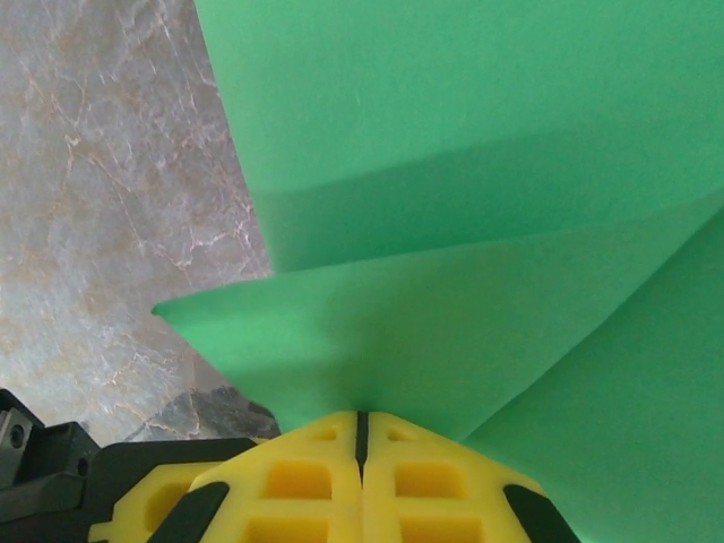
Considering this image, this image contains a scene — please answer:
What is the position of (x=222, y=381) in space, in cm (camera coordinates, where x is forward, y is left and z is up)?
(15.0, 4.9, -3.9)

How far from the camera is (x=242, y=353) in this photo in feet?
0.36

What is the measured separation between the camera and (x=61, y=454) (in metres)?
0.13

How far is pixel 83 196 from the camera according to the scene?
0.577 ft

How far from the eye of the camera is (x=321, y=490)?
0.07 metres

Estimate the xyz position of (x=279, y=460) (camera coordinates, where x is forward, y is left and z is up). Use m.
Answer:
(0.070, 0.014, -0.031)

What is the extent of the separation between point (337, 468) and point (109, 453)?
70mm

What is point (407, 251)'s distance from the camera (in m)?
0.08

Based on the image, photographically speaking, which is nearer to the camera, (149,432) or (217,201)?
(217,201)

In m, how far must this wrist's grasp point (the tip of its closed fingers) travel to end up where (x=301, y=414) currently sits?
0.02

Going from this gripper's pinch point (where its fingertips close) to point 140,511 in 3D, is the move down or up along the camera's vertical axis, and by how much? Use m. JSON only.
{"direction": "down", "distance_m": 0.019}

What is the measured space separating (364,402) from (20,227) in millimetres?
250

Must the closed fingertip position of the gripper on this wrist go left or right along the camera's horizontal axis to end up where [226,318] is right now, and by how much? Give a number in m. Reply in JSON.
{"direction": "left", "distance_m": 0.035}

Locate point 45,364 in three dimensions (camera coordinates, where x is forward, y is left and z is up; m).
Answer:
(0.314, 0.230, -0.070)

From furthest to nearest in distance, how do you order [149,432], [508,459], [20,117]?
[149,432] > [20,117] > [508,459]

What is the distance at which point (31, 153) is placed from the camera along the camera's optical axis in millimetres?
197

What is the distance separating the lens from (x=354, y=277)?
85mm

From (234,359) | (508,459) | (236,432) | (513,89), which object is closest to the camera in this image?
(513,89)

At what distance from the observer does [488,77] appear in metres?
0.07

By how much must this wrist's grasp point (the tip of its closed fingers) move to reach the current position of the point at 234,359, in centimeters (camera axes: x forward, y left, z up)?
(2.0, 3.4, 1.2)

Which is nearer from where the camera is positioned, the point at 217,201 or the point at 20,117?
the point at 217,201

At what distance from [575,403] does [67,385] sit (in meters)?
0.33

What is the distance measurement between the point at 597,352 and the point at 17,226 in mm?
298

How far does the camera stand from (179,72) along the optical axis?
11.2 centimetres

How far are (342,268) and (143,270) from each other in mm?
109

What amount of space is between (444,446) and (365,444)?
1.3 centimetres

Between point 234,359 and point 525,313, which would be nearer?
point 525,313
